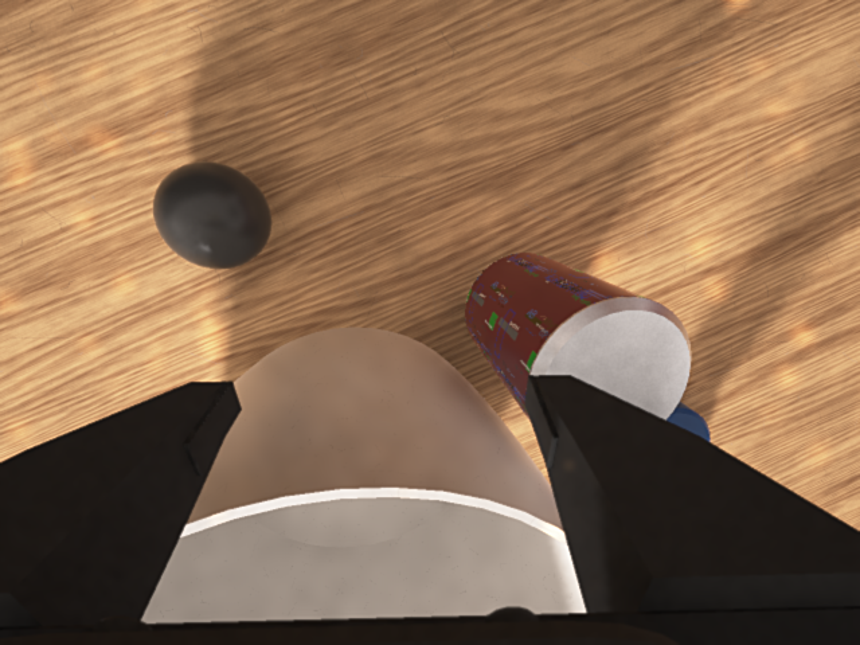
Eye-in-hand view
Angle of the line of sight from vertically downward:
22°
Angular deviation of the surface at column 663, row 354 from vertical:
90°
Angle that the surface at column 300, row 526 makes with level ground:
0°
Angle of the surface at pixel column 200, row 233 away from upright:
79°
